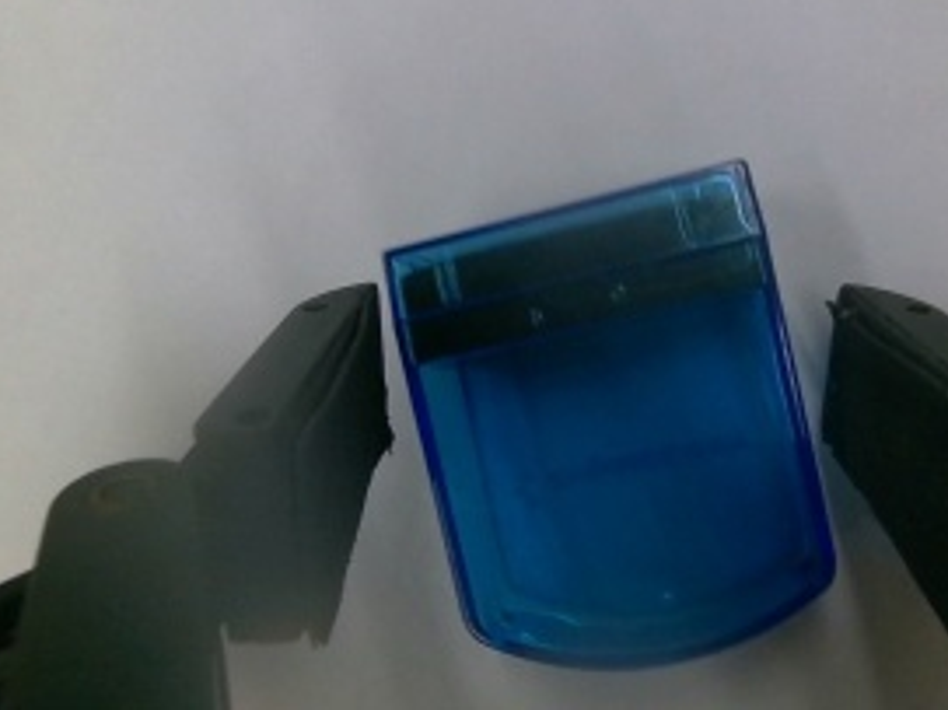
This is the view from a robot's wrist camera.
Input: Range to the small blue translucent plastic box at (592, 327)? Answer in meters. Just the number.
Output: 0.081
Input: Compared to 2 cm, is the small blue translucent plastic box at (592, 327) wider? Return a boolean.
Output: True
